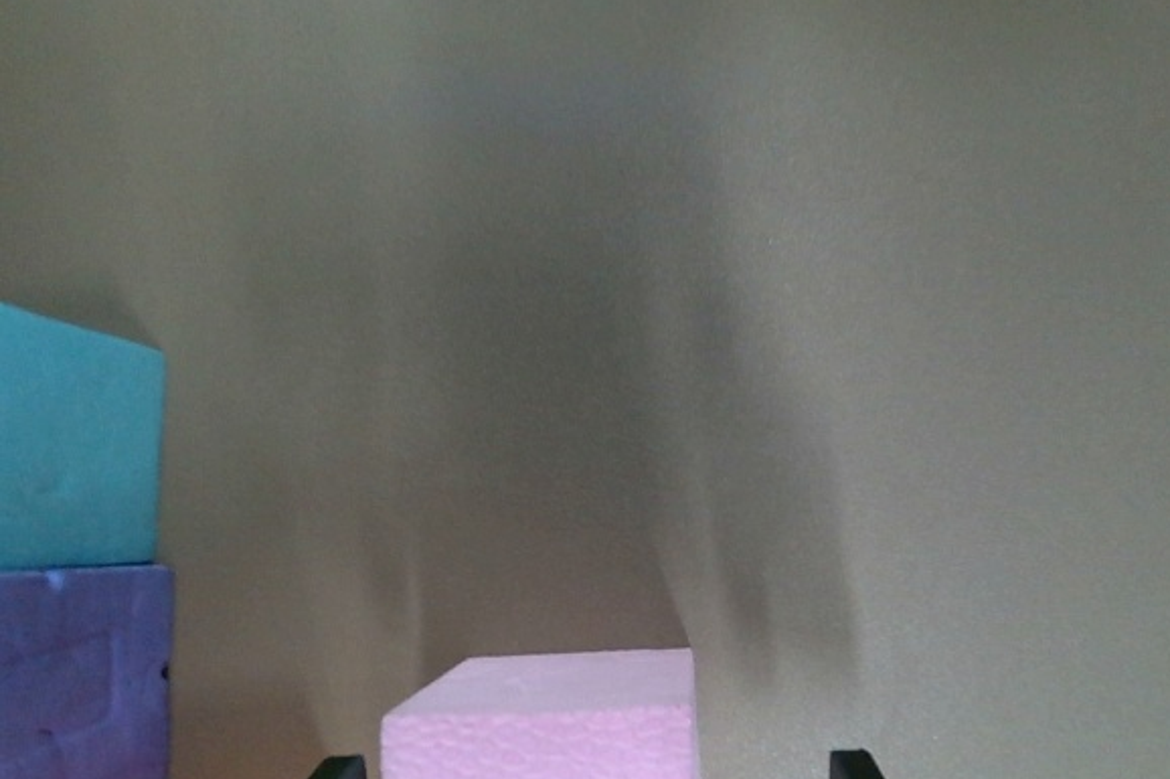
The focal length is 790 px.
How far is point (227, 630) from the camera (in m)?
0.214
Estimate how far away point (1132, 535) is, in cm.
20.1
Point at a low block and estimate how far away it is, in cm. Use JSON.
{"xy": [537, 771], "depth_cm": 14.2}
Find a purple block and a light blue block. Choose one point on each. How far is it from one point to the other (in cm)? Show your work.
Purple block: at (84, 630), depth ≈ 18.4 cm
Light blue block: at (77, 387), depth ≈ 19.0 cm
Offset in the image plane ≈ 5.9 cm
Depth offset = 19.0 − 18.4 = 0.6 cm
Total distance = √(offset in the image plane² + depth offset²) = √(5.9² + 0.6²) = 5.9 cm
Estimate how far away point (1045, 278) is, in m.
0.206
